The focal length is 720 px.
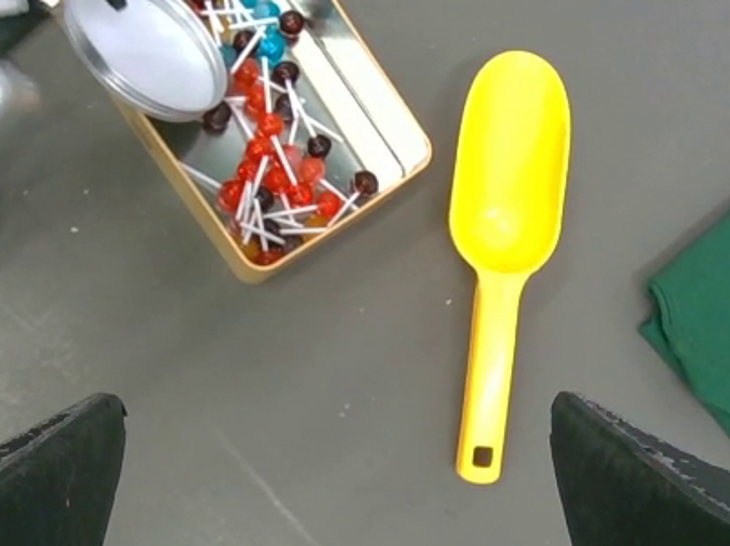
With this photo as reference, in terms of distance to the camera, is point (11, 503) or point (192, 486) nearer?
point (11, 503)

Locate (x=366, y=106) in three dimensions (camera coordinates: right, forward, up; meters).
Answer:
(0.001, 0.407, 0.093)

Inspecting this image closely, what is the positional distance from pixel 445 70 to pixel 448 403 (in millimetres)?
197

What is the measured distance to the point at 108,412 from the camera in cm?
13.7

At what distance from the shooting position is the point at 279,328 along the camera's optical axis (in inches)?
15.07

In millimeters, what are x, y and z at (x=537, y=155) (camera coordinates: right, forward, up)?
(92, 385, 62)

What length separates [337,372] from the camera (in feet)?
1.270

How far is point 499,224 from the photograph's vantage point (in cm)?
38.4

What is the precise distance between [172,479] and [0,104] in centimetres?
25.4

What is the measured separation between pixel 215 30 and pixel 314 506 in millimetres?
260

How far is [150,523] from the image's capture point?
35.0 centimetres

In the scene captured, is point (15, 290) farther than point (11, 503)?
Yes

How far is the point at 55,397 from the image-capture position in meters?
0.348

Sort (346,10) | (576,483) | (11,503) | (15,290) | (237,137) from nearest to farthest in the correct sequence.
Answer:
(11,503) < (576,483) < (15,290) < (237,137) < (346,10)

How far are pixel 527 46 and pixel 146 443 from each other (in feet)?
1.062

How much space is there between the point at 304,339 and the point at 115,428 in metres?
0.246

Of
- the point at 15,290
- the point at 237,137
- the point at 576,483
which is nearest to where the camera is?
the point at 576,483

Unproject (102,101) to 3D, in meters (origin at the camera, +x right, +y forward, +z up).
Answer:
(-0.138, 0.378, 0.090)

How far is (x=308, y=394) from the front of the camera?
381mm

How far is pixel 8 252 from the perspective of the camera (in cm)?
35.4

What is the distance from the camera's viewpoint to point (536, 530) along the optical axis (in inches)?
15.80

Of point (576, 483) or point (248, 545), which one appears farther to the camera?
point (248, 545)

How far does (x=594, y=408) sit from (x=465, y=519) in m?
0.281
